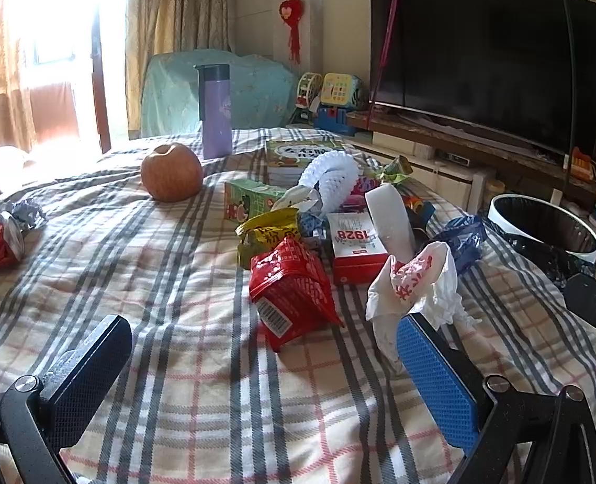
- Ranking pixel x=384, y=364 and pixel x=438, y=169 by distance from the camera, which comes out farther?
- pixel x=438, y=169
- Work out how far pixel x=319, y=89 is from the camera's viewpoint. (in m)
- 1.82 m
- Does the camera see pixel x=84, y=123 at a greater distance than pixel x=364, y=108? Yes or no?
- yes
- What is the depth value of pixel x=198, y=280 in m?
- 0.29 m
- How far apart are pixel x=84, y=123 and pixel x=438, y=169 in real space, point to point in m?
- 3.58 m
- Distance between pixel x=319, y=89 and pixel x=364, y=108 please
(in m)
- 0.31 m
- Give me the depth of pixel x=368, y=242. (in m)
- 0.29 m
